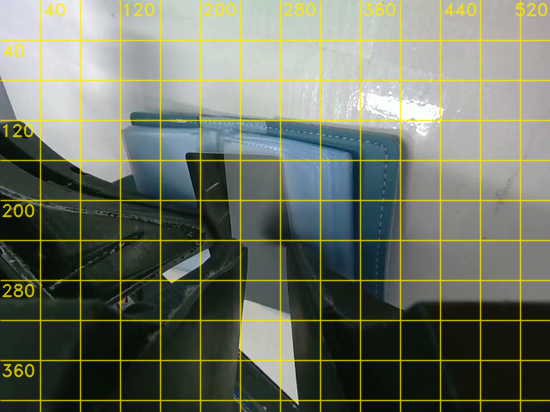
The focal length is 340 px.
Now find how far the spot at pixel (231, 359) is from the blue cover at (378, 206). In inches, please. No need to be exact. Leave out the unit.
3
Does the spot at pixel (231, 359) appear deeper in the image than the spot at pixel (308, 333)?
Yes.
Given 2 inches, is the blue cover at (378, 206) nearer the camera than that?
No.
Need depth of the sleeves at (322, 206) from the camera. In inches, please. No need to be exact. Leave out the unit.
5
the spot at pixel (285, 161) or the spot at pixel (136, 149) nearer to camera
spot at pixel (285, 161)
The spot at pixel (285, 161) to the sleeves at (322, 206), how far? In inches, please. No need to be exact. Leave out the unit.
1
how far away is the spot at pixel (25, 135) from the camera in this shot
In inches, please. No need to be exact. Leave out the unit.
7
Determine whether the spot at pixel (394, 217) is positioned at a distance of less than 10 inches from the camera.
Yes.
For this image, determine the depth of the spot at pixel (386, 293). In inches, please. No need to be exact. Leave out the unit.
5
